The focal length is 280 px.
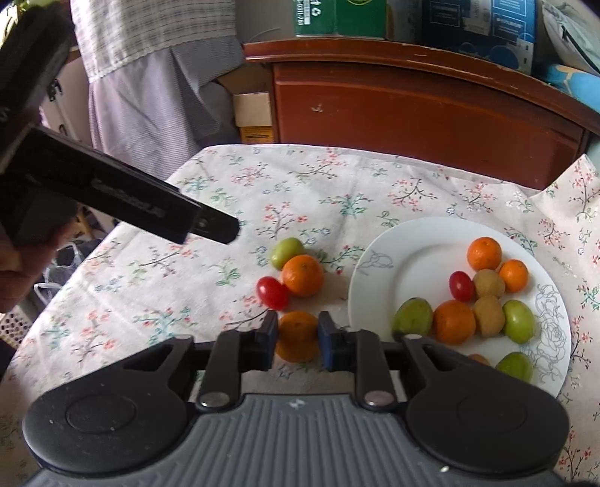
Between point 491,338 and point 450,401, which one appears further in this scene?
point 491,338

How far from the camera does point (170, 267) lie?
0.806 feet

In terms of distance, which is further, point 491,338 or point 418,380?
point 491,338

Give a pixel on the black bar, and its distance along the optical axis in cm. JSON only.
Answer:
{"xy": [131, 202], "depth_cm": 10.5}

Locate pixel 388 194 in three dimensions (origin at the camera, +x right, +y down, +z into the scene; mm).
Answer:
(105, -64, 299)

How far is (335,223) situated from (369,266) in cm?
7.3

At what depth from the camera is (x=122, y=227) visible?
294 millimetres

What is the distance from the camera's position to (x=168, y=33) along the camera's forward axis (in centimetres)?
36.4

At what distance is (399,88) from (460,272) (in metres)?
0.22

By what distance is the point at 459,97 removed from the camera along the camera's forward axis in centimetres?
24.5

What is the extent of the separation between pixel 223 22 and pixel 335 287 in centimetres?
60.1

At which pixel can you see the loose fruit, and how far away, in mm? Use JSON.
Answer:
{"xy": [302, 275], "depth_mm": 202}

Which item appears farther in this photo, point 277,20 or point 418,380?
point 277,20

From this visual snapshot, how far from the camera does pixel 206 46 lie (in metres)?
0.43

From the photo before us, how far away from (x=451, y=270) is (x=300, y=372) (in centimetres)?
15.0

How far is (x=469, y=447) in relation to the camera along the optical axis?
0.118ft

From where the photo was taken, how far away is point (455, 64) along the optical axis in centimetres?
21.0

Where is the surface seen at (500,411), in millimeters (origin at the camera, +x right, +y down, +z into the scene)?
(46, 36, 43)

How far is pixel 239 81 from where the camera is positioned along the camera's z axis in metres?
0.53

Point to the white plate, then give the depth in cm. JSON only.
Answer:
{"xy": [413, 262], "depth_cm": 22.1}
